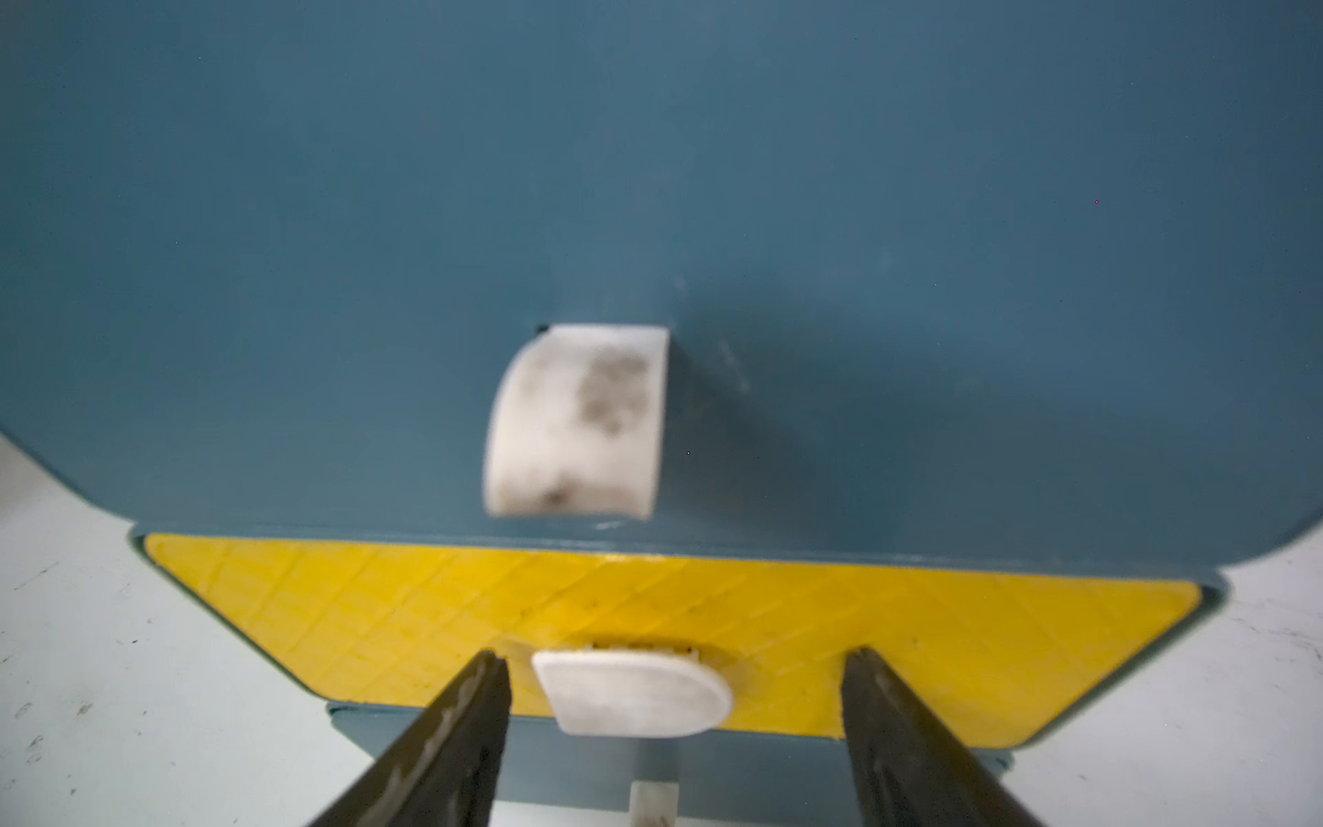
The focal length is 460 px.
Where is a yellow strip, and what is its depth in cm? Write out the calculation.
Position in the image: (374, 618)
Edges: (230, 621), (1119, 666)
Size in the image = sqrt((1119 - 230)**2 + (666 - 621)**2) = 890 px
Real size ~ 18.2 cm
Depth = focal length * real size / size in the image = 460 * 18.2 / 890 = 9.4 cm
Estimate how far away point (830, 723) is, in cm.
10.6
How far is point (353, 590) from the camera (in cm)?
9.2
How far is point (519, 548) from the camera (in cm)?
8.0
